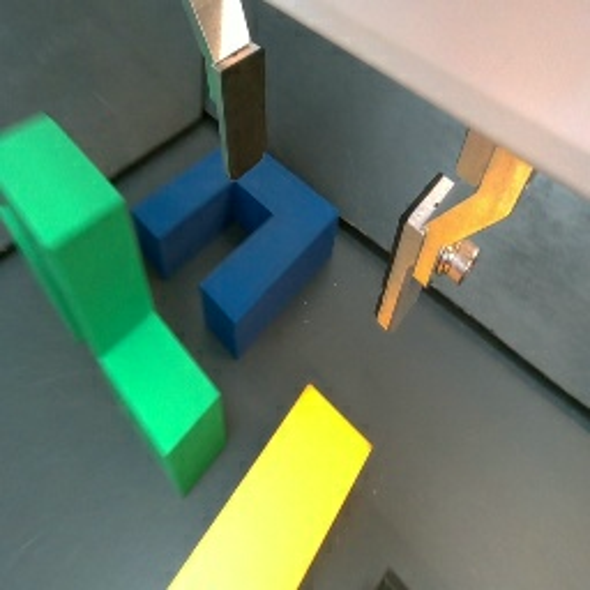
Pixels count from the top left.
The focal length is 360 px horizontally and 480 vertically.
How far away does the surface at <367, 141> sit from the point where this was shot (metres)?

0.273

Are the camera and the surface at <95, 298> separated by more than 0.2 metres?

No

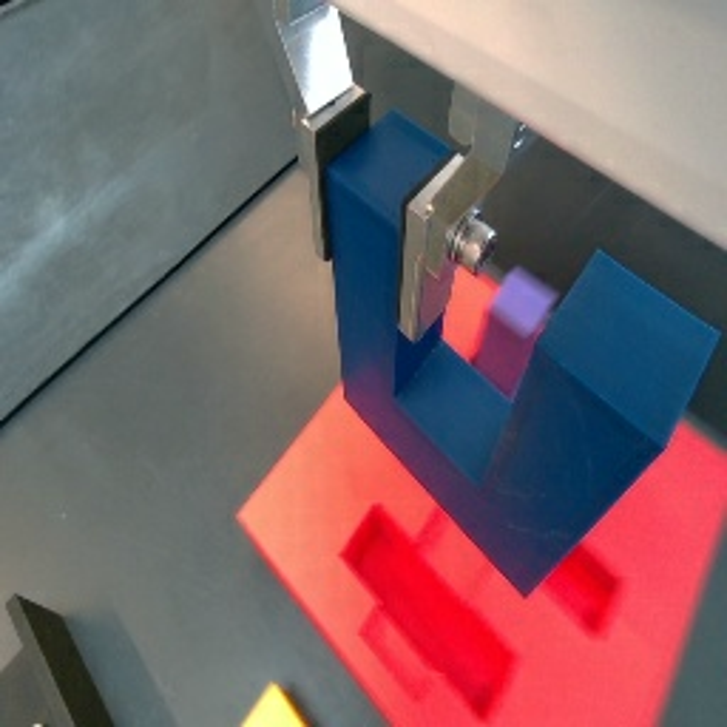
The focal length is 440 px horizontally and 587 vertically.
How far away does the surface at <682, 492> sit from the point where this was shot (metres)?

0.279

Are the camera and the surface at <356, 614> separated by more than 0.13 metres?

Yes

